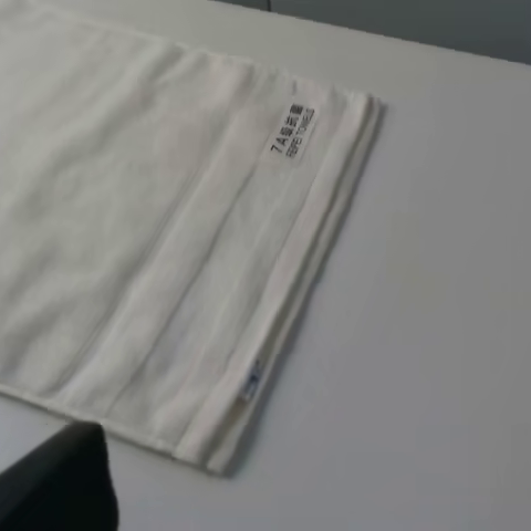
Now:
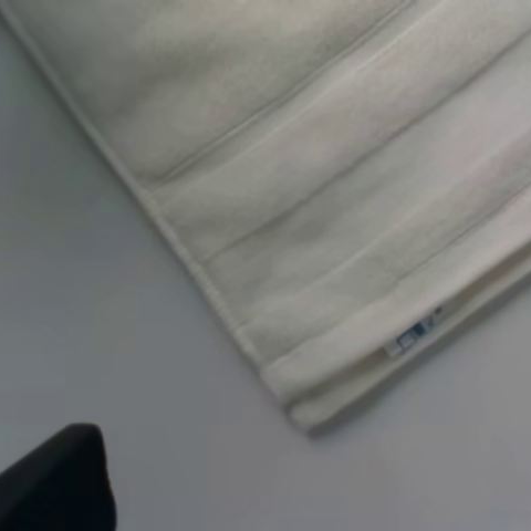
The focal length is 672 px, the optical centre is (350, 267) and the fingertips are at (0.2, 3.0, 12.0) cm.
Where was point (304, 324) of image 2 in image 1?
[187, 410]
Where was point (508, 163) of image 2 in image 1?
[249, 277]
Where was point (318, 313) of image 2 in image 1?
[191, 401]
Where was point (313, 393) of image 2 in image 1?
[214, 444]
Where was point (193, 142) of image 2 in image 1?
[66, 359]
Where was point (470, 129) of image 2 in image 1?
[222, 272]
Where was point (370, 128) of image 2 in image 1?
[167, 299]
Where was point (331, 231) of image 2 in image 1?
[175, 359]
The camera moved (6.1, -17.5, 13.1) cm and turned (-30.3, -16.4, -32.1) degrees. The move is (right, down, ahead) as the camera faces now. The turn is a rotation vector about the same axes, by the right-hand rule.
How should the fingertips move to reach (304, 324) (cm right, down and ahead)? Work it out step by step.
Same point in image 1: (187, 410)
Lens distortion: small
Without the rotation = (187, 410) rotated by (30.3, 16.4, 32.1) degrees = (424, 4)
Disparity in y = 4 - 324 = -320 px
Pixels from centre = 4 - 267 = -263 px
Depth = (focal length × move down - pixels from centre × move ahead) / disparity = (672 × (-17.5) - (-263) × 13.1) / (-320) = (-11760 - (-3445.3)) / (-320) = -8314.7 / (-320) = 26.0 cm
Right of the camera = (x - centre x) × depth / focal length = (304 - 350) × 26.0 / 672 = -1.8 cm
Down from the camera = (y - centre y) × depth / focal length = (324 - 267) × 26.0 / 672 = 2.2 cm
Offset = (right, down, depth) - fingertips = (-1.8, 2.2, 26.0) - (0.2, 3.0, 12.0) = (-2.0, -0.8, 14.0) cm
If I closed now, would that point be between the fingertips? no
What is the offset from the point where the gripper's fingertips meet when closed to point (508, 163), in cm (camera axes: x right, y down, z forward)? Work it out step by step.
Same point in image 1: (249, 277)
Lens distortion: small
Without the rotation = (249, 277) rotated by (30.3, 16.4, 32.1) degrees = (560, -103)
Disparity in y = -103 - 163 = -266 px
Pixels from centre = -103 - 267 = -370 px
Depth = (focal length × move down - pixels from centre × move ahead) / disparity = (672 × (-17.5) - (-370) × 13.1) / (-266) = (-11760 - (-4847)) / (-266) = -6913 / (-266) = 26.0 cm
Right of the camera = (x - centre x) × depth / focal length = (508 - 350) × 26.0 / 672 = 6.1 cm
Down from the camera = (y - centre y) × depth / focal length = (163 - 267) × 26.0 / 672 = -4.0 cm
Offset = (right, down, depth) - fingertips = (6.1, -4.0, 26.0) - (0.2, 3.0, 12.0) = (5.9, -7.0, 14.0) cm
If I closed now, would that point be between the fingertips? no
